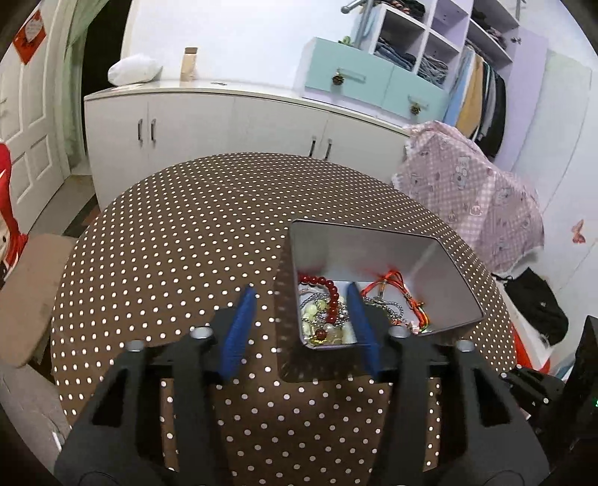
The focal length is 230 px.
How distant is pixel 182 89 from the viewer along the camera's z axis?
68.0 centimetres

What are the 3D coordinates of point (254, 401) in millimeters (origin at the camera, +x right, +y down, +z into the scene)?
(-29, 106, 113)

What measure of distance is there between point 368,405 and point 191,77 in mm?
1353

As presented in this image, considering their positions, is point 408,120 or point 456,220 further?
point 408,120

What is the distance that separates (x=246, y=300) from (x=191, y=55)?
50.32 inches

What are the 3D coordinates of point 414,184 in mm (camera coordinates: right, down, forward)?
(539, -219, 981)

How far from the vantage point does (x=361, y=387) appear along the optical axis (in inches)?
5.28

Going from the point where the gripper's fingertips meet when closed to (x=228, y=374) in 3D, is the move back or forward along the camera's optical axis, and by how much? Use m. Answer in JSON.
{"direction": "back", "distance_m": 0.067}

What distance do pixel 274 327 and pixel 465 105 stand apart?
4.216ft

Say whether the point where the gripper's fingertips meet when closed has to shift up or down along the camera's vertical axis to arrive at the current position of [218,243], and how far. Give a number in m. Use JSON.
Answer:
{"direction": "up", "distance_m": 0.023}

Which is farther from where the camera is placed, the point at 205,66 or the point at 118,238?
the point at 205,66

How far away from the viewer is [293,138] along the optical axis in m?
0.879

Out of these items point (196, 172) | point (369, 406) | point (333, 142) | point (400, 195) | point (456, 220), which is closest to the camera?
point (369, 406)

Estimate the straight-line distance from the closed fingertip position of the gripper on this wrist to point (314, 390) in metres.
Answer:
0.073

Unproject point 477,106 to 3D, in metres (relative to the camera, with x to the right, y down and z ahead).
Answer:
(0.928, -0.653, 0.805)

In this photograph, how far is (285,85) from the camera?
109.9cm

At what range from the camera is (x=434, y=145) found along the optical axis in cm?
84.2

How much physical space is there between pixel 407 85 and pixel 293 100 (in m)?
0.560

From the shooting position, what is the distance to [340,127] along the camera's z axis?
869 mm

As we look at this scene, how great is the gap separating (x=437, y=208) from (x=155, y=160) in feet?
4.010

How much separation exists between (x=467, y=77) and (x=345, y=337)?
131.6 centimetres

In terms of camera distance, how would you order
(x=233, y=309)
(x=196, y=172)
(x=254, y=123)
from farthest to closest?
(x=254, y=123) → (x=196, y=172) → (x=233, y=309)

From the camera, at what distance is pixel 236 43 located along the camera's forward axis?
902 mm

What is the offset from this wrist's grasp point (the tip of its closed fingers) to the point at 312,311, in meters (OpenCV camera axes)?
(0.010, 0.027, 0.040)

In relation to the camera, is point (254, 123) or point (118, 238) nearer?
point (118, 238)

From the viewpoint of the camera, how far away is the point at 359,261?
19.4 cm

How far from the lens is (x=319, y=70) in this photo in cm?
78.0
